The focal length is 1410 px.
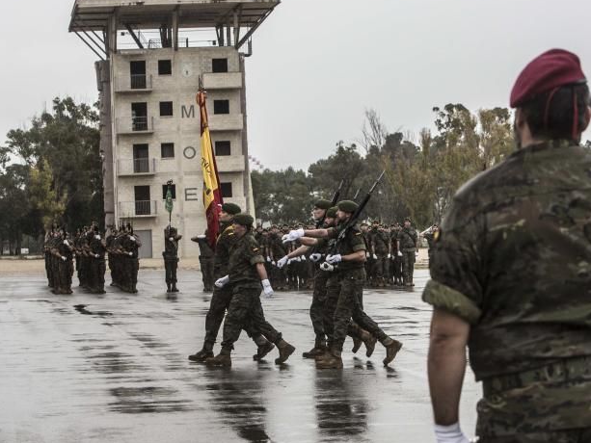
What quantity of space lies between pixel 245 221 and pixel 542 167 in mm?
12466

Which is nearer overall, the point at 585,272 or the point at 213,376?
the point at 585,272

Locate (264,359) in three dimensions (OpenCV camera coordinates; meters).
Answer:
(-0.37, 1.66, 16.87)

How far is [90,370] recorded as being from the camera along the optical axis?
16.0 metres

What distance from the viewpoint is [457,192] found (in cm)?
426

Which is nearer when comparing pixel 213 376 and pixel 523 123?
pixel 523 123

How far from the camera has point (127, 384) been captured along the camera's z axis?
1431cm

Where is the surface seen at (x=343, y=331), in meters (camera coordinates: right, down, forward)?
(0.54, 1.23, 15.63)

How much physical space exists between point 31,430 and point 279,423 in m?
1.93

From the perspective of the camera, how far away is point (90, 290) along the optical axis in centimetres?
4022

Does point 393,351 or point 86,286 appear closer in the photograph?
point 393,351

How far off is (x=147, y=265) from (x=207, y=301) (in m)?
41.6

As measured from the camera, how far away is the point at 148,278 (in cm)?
5161

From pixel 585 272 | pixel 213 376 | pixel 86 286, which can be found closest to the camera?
pixel 585 272

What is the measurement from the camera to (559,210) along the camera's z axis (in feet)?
13.4

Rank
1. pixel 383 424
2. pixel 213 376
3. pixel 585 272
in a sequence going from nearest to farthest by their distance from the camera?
pixel 585 272 → pixel 383 424 → pixel 213 376

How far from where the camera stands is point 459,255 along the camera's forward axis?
411cm

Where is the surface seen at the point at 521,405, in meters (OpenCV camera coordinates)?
(0.65, 0.53, 4.03)

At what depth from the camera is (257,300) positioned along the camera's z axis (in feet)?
53.4

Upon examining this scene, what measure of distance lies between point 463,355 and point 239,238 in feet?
41.0

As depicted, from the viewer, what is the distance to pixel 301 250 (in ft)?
59.1

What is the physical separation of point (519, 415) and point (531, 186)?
669 mm

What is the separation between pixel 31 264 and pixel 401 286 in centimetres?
4489
